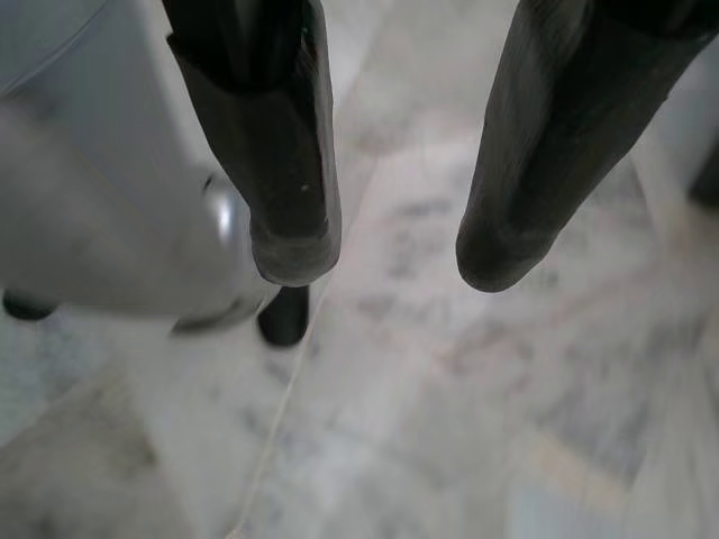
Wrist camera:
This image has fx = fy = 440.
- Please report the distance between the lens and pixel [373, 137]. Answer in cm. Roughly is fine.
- ~64 cm
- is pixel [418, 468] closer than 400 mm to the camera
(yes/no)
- no
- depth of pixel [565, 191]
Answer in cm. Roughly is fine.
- ~7 cm
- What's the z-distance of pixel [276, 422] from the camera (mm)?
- ~573 mm
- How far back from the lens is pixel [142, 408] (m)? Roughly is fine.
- ~0.56 m
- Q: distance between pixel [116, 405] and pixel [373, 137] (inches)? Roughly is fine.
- ~20 in
